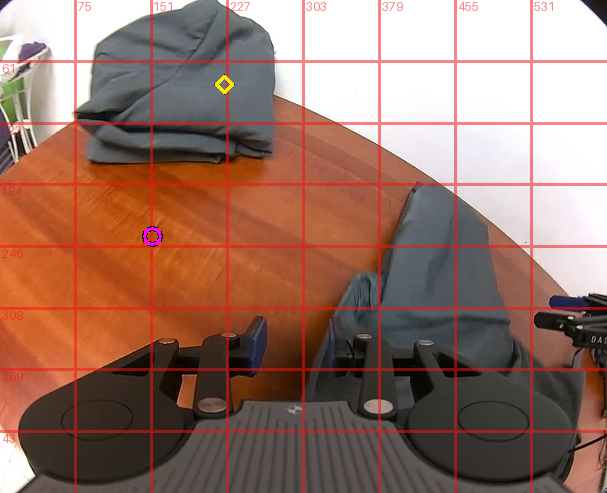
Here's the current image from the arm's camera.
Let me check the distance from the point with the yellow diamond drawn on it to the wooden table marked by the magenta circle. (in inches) About 7.4 inches apart.
